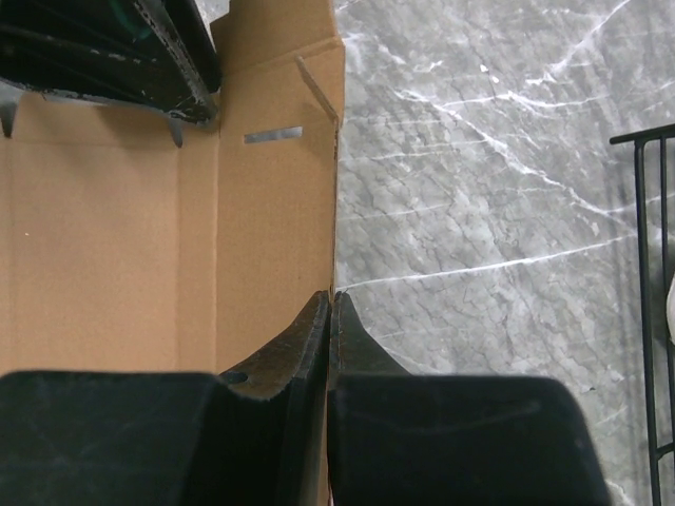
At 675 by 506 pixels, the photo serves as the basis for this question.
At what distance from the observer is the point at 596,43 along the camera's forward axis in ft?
0.904

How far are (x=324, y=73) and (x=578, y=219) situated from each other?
21.5 centimetres

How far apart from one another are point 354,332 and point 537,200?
21.5 cm

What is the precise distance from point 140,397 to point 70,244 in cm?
21.0

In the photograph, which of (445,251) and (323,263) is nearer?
(323,263)

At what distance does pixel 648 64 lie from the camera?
28.4 cm

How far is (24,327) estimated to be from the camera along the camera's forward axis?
20.2cm

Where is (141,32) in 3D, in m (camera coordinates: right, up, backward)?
(-0.067, 0.071, -0.134)

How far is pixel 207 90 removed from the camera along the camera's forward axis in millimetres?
176

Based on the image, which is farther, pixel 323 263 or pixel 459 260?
pixel 459 260

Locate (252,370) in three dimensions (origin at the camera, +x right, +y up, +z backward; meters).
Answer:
(-0.018, -0.023, -0.079)

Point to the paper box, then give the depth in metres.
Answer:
[117,264], 0.210 metres

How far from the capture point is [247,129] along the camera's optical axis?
0.178 m

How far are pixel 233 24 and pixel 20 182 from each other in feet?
0.424

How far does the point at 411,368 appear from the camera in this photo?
0.846ft

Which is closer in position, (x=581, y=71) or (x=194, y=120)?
(x=194, y=120)

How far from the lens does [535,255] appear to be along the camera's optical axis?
10.72 inches

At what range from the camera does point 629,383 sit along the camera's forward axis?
11.53 inches
